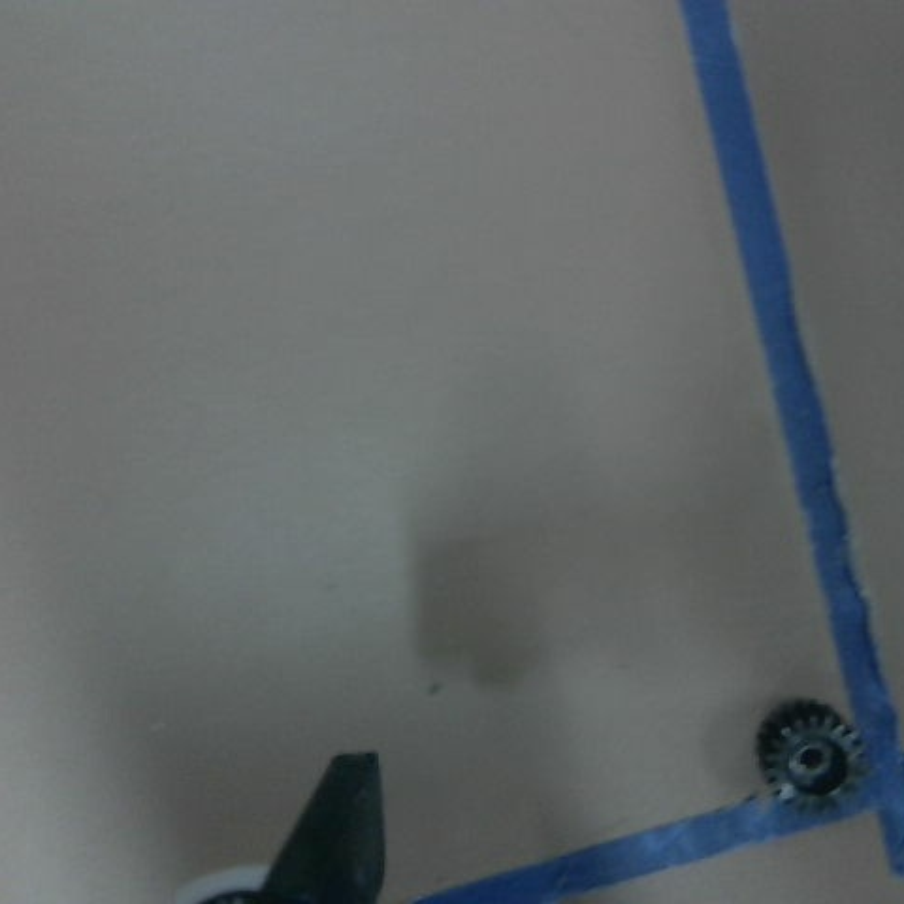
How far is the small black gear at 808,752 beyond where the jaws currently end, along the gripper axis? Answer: 1.3 inches
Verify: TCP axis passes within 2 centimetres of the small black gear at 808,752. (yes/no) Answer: no
